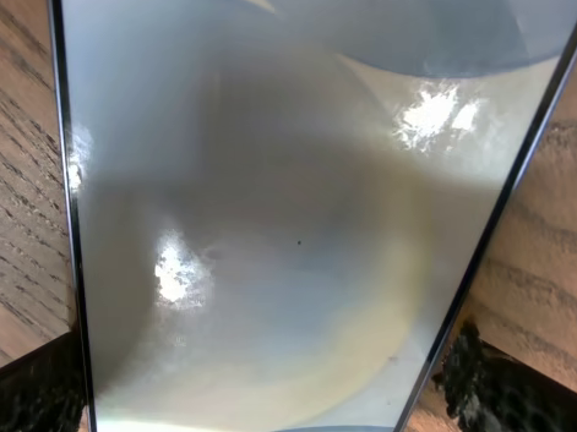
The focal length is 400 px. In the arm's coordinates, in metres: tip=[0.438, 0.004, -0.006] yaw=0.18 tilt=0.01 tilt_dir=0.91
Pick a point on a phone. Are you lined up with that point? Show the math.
Phone: pixel (303, 129)
Going straight down, the gripper lands at: (271, 355)
Offset right in the picture: about 0.006 m
Offset up in the picture: about 0.055 m
Picture right, in the arm's axes = (cos(yaw), sin(yaw)) = (cos(0.18), sin(0.18)) = (0.984, 0.179)
Picture up, in the arm's axes = (-sin(yaw), cos(yaw)) = (-0.179, 0.984)
Move = offset right * picture right + offset up * picture up = 0.006 * (0.984, 0.179) + 0.055 * (-0.179, 0.984) = (-0.004, 0.055) m
Target = tip + move = (0.438, 0.004) + (-0.004, 0.055) = (0.434, 0.059) m
Distance to move = sqrt((-0.004)^2 + 0.055^2) = 0.055 m
Lined up (within 0.02 m)? 0.055 >= 0.02, so no
